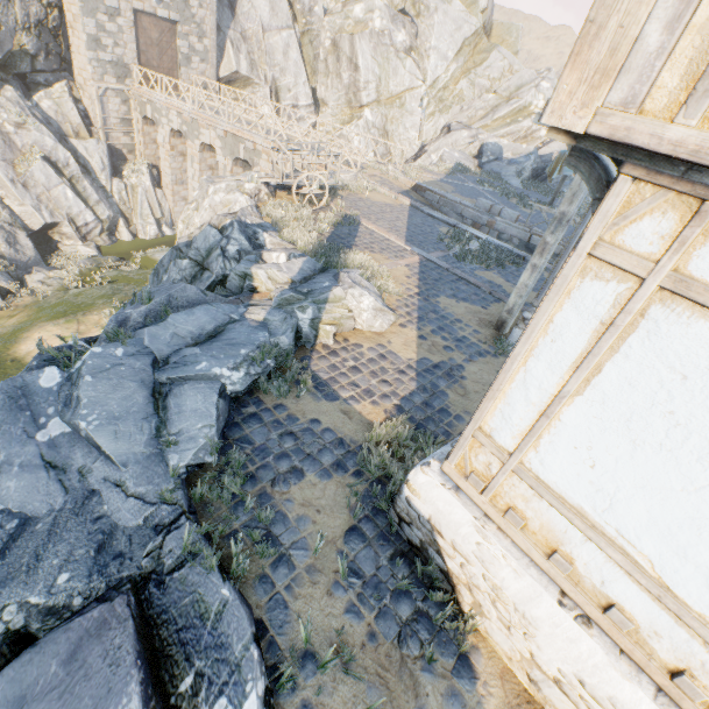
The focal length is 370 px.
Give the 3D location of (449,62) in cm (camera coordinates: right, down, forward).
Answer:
(823, -2526, 3185)

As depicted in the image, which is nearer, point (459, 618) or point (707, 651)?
point (707, 651)

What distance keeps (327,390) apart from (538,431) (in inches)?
135

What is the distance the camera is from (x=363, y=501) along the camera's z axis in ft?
14.8

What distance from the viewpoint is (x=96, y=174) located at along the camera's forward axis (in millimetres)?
23192

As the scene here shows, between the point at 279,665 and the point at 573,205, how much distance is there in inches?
312

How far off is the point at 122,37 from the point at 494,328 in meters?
28.8

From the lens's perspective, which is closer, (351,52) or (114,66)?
(114,66)

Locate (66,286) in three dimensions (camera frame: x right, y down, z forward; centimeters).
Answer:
(-1454, -343, 1851)

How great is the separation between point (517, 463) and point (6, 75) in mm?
30300

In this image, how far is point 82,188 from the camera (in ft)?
72.7

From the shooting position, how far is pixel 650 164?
78.8 inches

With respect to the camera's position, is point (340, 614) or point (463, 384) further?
point (463, 384)

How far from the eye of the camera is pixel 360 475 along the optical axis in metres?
4.77

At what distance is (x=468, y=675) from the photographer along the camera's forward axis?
11.2 ft

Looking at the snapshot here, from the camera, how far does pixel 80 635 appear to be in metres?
2.59

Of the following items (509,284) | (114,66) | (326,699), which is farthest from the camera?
(114,66)

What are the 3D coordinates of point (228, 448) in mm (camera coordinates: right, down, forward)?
(-1567, 1168, 4632)

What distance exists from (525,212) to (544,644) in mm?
20862

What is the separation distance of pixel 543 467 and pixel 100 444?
14.3ft

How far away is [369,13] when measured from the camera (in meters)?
30.6

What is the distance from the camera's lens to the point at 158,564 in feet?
10.9

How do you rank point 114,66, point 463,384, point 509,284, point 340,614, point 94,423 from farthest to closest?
point 114,66
point 509,284
point 463,384
point 94,423
point 340,614
